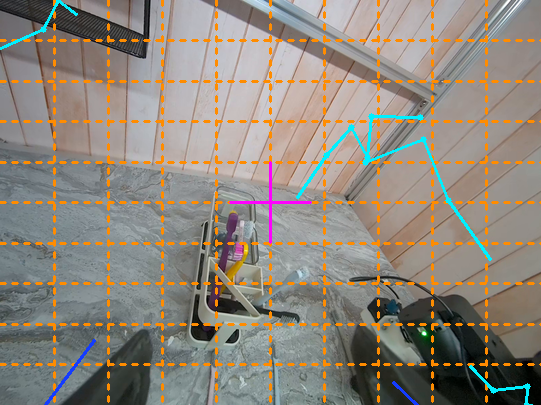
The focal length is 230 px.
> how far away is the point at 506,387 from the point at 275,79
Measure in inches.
Approximately 22.2 inches.
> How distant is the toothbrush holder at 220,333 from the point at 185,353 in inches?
Approximately 3.0 inches.
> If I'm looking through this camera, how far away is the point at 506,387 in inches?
Approximately 8.6 inches.
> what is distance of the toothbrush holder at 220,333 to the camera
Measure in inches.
Approximately 11.3 inches.
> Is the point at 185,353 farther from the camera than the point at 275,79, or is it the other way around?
The point at 275,79.
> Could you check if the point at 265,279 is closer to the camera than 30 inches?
Yes.
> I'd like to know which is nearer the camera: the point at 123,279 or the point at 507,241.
The point at 123,279.
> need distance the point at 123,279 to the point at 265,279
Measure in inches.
Approximately 9.9 inches.
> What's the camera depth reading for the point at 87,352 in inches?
Approximately 10.4 inches.
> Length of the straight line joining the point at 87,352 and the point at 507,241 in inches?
Approximately 32.4 inches.
